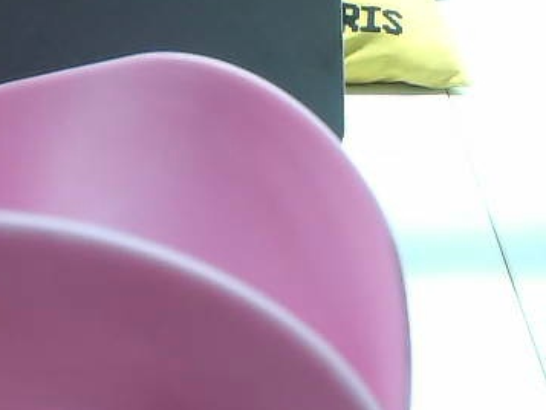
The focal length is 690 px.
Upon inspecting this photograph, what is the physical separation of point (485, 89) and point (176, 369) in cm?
64.4

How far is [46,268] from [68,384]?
0.050ft

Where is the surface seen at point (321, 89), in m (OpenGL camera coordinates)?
(0.033, 0.078, -0.465)

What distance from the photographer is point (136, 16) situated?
0.452m

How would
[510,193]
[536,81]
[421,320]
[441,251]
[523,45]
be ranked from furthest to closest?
1. [523,45]
2. [536,81]
3. [510,193]
4. [441,251]
5. [421,320]

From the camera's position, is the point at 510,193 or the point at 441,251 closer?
the point at 441,251

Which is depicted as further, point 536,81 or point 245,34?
point 536,81

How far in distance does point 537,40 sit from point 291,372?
0.806 metres

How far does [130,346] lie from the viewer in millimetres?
77

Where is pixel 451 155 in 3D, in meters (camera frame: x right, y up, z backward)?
(0.145, 0.040, -0.552)

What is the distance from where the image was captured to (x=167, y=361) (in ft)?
0.251

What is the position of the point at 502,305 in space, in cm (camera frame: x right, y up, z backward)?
(13.0, -5.7, -38.5)

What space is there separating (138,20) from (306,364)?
411mm

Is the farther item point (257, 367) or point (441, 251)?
point (441, 251)

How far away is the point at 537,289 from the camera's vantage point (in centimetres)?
39.4

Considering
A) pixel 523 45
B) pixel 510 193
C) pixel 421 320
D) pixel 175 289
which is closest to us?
pixel 175 289

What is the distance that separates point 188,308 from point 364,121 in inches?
22.15

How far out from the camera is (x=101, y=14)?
0.453 metres

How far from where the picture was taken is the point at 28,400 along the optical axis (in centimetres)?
8.5

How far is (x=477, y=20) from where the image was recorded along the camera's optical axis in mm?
871

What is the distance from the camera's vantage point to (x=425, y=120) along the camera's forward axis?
2.021ft

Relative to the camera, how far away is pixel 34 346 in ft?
0.260

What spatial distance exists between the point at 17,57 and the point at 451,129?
34.3cm
